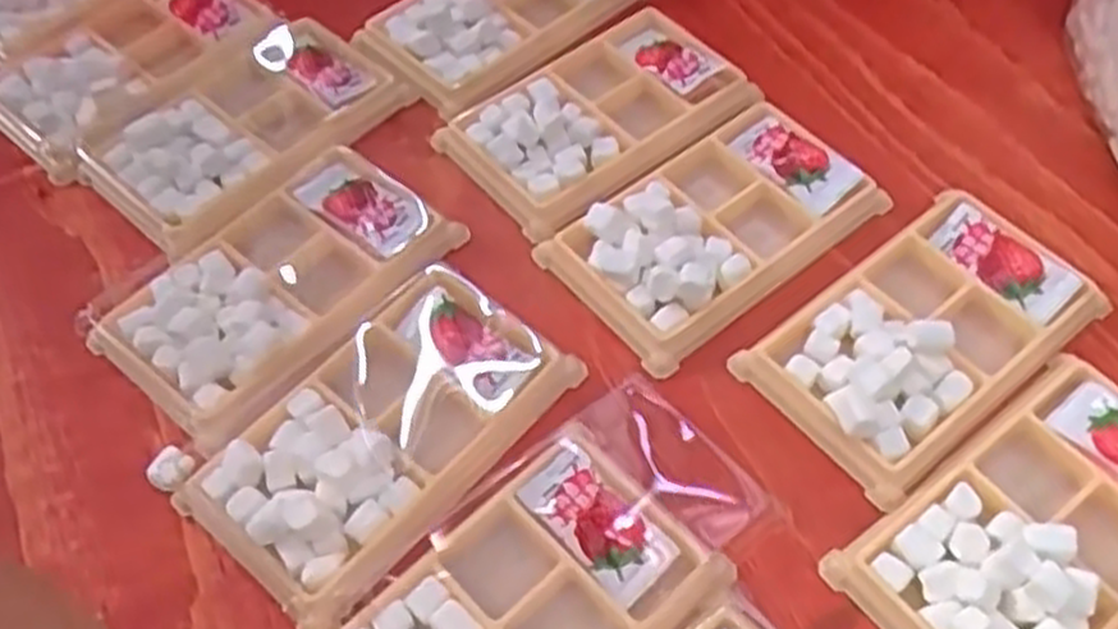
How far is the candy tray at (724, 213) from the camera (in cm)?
40.5
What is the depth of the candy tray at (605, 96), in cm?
44.5
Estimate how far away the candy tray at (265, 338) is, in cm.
39.2
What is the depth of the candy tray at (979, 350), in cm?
36.9
